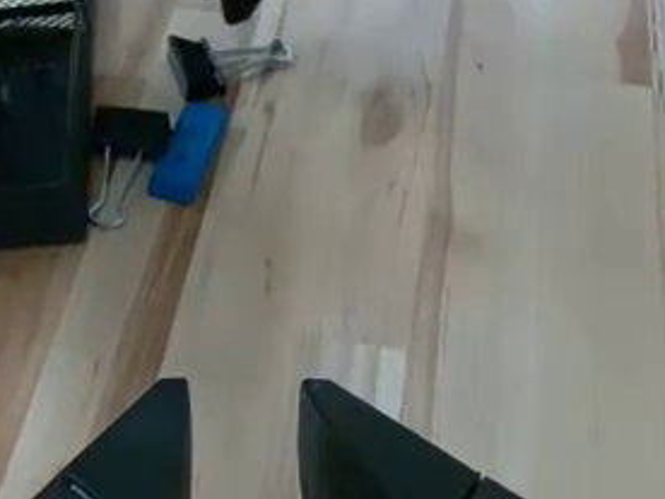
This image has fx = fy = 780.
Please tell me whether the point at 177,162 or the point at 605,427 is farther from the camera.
the point at 177,162
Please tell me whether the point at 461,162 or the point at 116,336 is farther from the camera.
the point at 461,162
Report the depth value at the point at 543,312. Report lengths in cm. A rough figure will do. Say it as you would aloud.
thirty-one centimetres
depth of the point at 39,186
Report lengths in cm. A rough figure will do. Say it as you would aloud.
twenty-nine centimetres
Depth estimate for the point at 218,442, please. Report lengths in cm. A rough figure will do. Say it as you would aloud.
twenty-seven centimetres
